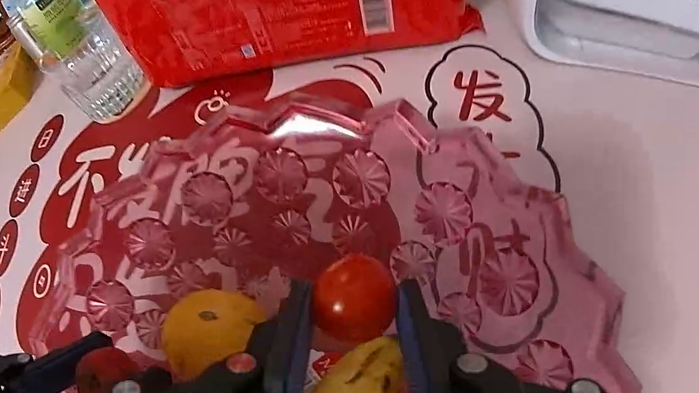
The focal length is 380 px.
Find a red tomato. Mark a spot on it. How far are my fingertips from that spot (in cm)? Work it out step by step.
Where the fingertips would meet: pixel (357, 296), depth ≈ 12.9 cm
Red tomato: pixel (354, 292), depth ≈ 11.2 cm
Forward = object depth - fingertip depth = 11.2 - 12.9 = -1.7 cm
Right of the fingertips ≈ -0.1 cm
Down from the fingertips ≈ -0.6 cm
Straight-line distance = √(forward² + right² + down²) = √((-1.7)² + (-0.1)² + (-0.6)²) = 1.8 cm
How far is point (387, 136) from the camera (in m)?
0.174
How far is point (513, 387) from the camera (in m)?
0.070
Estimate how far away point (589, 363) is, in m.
0.113
